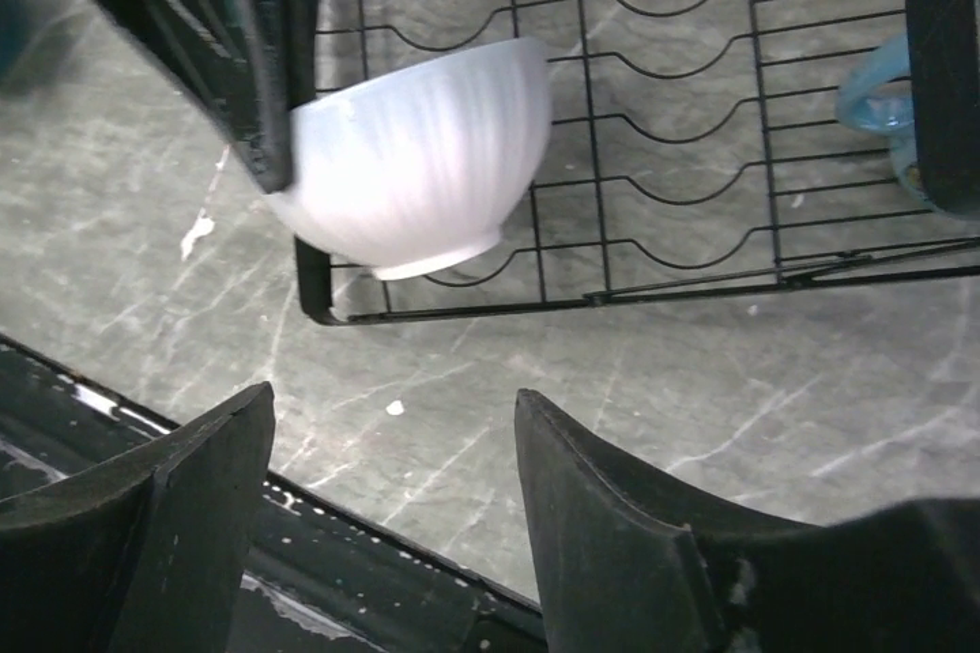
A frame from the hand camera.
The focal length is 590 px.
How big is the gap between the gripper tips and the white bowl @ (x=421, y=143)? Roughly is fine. Approx. 76 mm.
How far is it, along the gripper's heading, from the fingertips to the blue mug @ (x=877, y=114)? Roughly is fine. Approx. 183 mm.
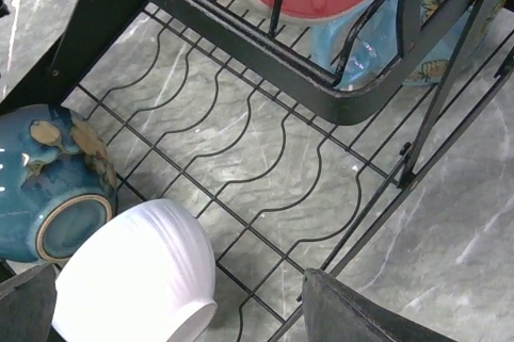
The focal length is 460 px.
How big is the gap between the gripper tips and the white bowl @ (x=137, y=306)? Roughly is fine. Approx. 124 mm.
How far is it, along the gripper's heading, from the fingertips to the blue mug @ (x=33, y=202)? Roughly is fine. Approx. 115 mm.
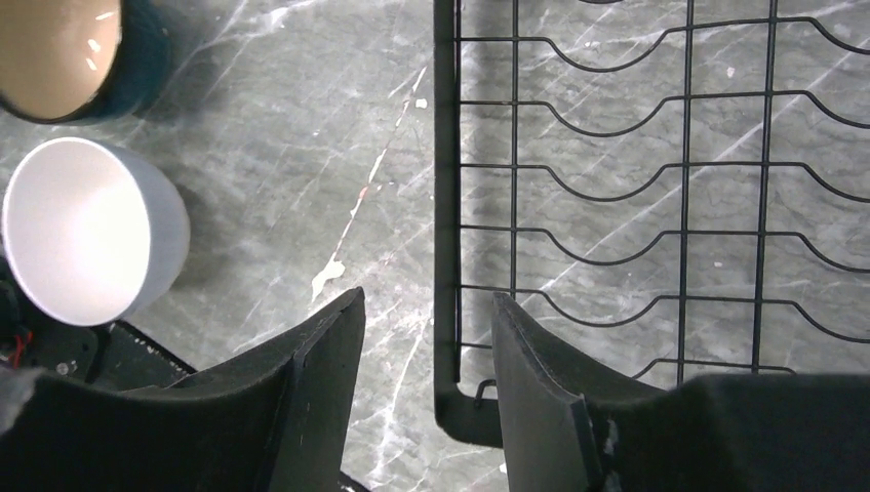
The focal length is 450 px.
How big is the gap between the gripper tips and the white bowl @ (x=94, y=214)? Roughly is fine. Approx. 306 mm.
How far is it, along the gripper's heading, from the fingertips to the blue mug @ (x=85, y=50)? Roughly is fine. Approx. 230 mm.
